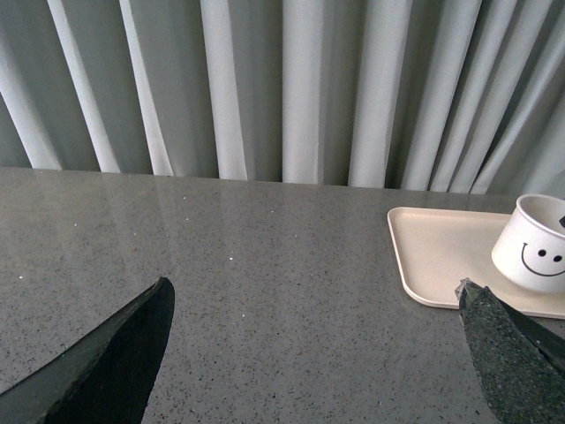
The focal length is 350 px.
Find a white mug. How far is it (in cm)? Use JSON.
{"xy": [528, 251], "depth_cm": 39.7}
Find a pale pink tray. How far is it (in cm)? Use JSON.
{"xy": [442, 246], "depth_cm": 52.0}
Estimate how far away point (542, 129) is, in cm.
60.6
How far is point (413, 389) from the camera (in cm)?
32.6
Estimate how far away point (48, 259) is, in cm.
48.6
